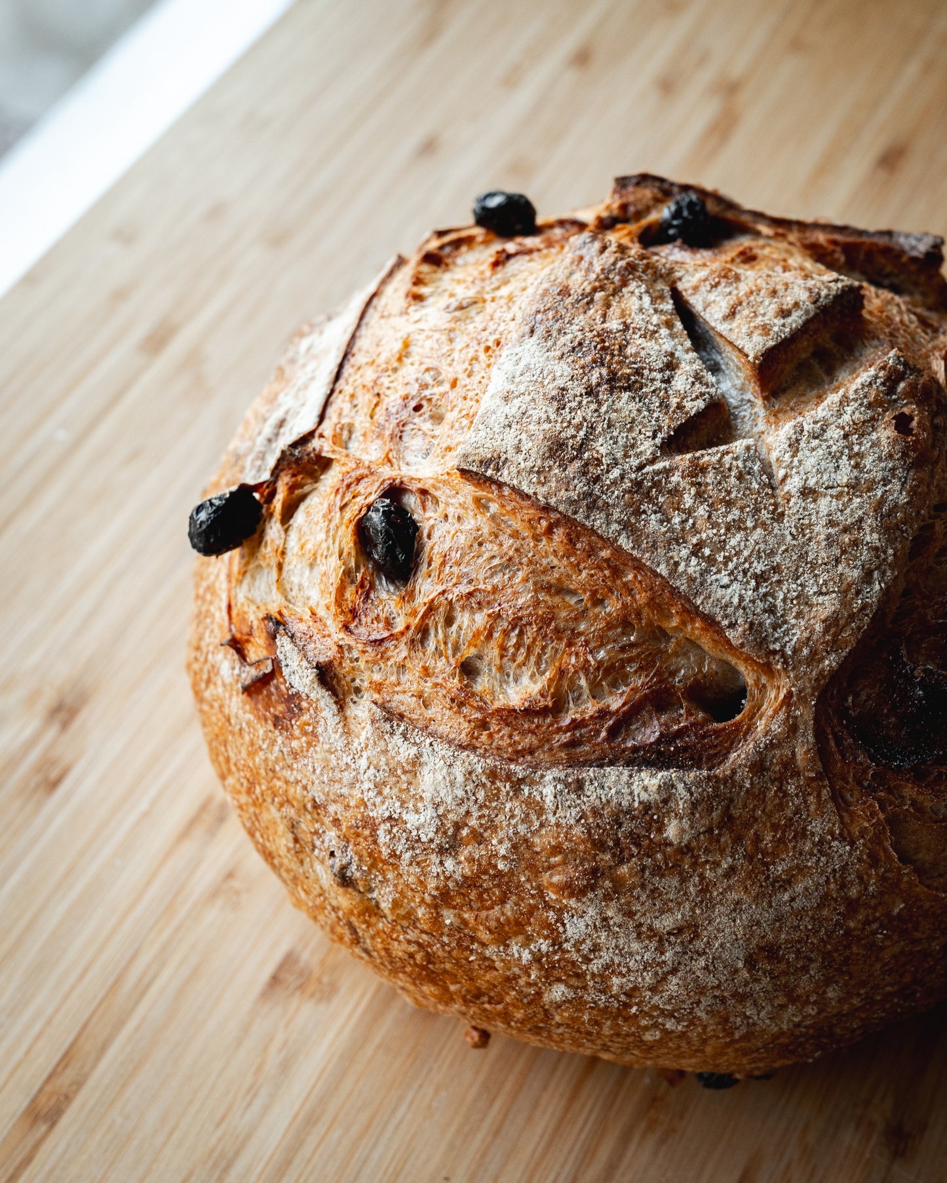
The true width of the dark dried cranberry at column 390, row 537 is 11 millimetres.
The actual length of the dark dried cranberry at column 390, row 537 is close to 17 millimetres.
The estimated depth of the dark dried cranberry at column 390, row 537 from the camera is 327 millimetres.
